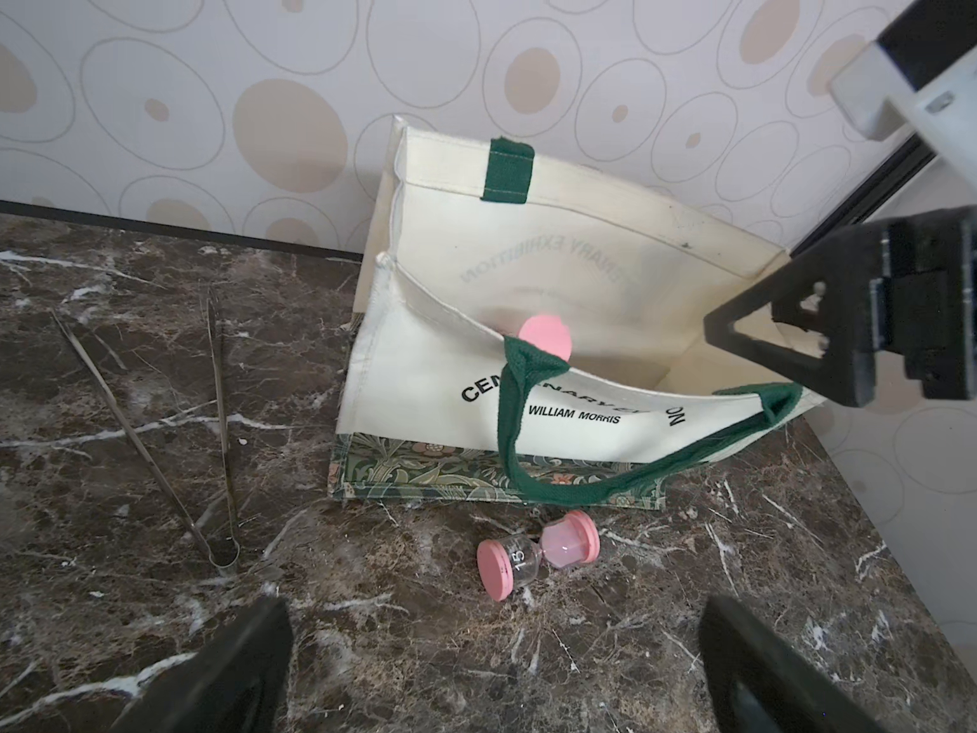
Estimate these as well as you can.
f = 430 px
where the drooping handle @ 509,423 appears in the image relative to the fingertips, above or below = above
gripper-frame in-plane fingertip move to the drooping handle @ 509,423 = right by 0.8 cm, down by 3.3 cm
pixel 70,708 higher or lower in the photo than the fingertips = lower
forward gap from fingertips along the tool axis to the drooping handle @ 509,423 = 12.8 cm
